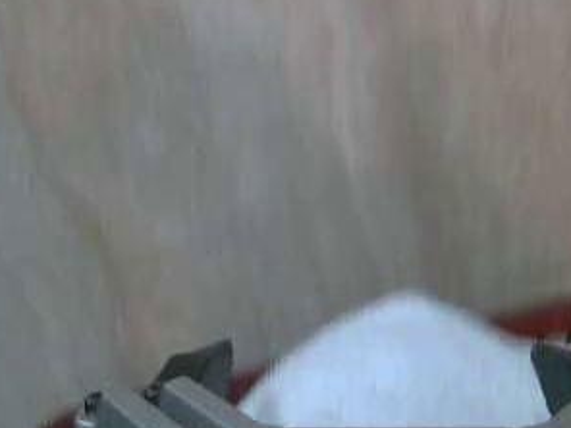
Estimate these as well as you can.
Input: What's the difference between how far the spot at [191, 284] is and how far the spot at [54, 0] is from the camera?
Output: 8.7 cm
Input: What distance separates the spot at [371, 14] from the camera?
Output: 36.1 cm
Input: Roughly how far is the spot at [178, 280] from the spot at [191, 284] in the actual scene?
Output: 0.9 cm
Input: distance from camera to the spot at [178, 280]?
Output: 43.0 cm
